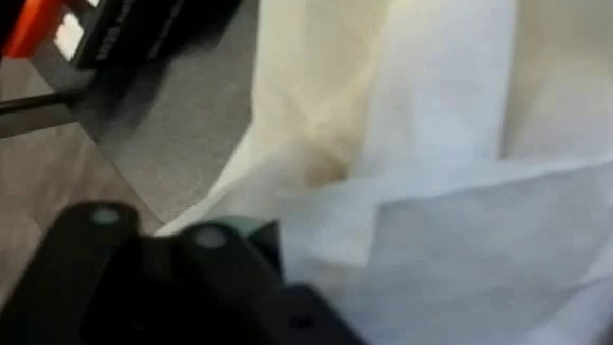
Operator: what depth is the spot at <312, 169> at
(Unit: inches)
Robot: 5.7 inches.
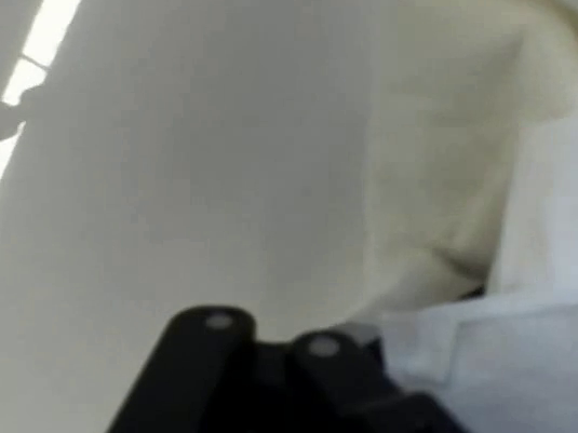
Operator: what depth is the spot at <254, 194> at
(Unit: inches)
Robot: 6.6 inches.
